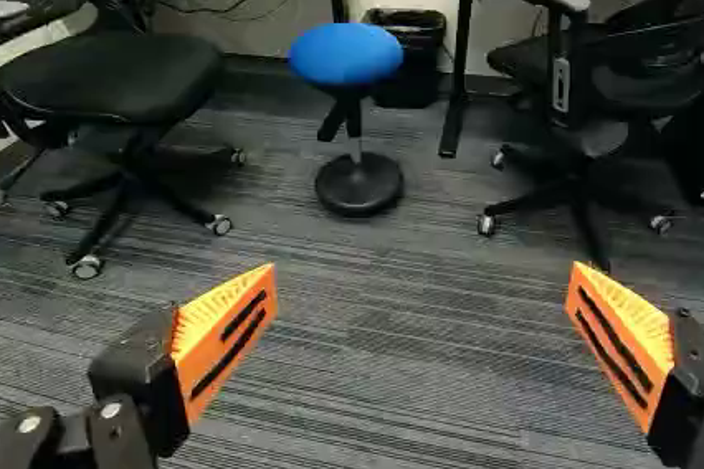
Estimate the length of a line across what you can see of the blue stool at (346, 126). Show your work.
Real size: about 61.0 cm
Edge pixels: (346, 23), (346, 215)
Size in pixels = 215 - 23 = 192 px
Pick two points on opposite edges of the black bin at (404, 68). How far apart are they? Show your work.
Real size: about 45.9 cm
Edge pixels: (404, 9), (404, 108)
Size in pixels = 108 - 9 = 99 px
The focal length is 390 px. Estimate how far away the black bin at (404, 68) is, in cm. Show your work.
Depth = focal length * real size / size in pixels = 390 * 45.9 / 99 = 180.8 cm
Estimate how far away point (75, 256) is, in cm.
118.5
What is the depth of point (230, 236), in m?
1.33
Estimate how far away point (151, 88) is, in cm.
100.1
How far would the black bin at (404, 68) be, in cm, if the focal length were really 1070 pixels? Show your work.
Depth = focal length * real size / size in pixels = 1070 * 45.9 / 99 = 496.1 cm
